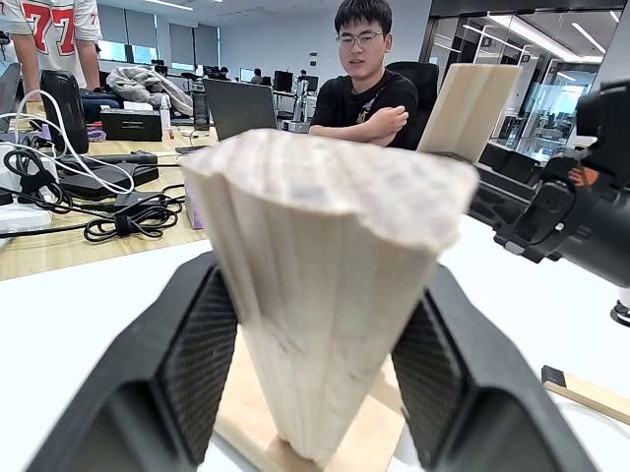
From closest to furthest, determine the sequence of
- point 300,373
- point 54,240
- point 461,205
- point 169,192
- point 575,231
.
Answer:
1. point 461,205
2. point 300,373
3. point 575,231
4. point 54,240
5. point 169,192

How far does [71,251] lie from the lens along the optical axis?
1.458 feet

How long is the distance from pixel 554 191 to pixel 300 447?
0.586ft

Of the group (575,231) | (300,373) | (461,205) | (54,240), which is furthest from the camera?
(54,240)

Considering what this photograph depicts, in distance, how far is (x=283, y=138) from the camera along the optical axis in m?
0.07

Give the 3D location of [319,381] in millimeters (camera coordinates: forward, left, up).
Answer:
(83, -1, -38)

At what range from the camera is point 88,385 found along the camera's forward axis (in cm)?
5.0

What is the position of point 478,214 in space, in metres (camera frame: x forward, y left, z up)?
(0.174, -0.096, 0.017)

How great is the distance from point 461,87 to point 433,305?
0.17 meters

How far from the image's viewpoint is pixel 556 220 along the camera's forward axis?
6.42 inches

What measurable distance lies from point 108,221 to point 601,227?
0.62 m

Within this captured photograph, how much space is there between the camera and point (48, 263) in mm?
416

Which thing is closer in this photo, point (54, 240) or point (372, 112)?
point (54, 240)

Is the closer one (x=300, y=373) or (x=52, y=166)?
(x=300, y=373)

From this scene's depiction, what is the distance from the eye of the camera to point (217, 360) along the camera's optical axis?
2.86 inches

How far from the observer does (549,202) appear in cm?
16.0

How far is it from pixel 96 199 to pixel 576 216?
717mm

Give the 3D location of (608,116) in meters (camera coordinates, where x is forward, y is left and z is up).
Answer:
(0.138, -0.138, 0.060)

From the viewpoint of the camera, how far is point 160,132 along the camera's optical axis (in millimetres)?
1144

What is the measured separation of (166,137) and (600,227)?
139.4 centimetres

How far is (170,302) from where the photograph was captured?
0.205 feet

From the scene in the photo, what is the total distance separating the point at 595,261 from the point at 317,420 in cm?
17.4

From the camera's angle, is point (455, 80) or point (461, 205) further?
point (455, 80)
